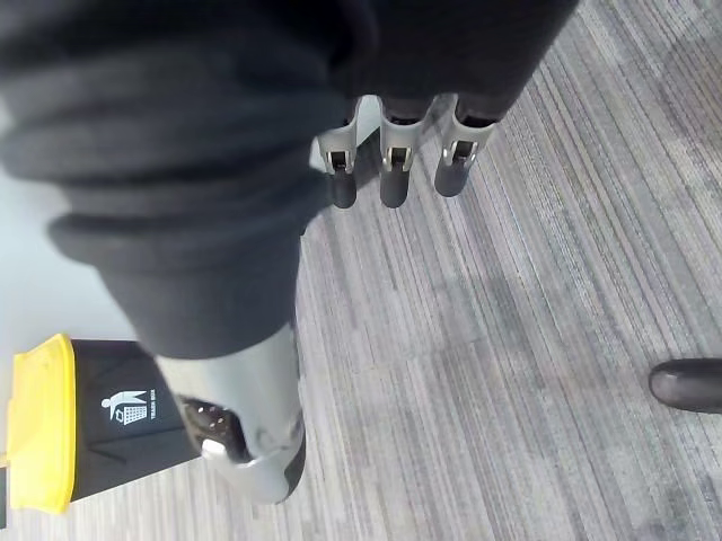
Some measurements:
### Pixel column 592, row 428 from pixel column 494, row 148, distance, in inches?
19.0 inches

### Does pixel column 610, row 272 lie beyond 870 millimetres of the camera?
no

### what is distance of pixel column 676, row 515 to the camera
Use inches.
16.4 inches

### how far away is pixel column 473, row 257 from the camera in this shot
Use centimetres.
61.3 centimetres

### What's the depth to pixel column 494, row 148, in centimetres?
62.1 centimetres

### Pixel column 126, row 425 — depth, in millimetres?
748 millimetres

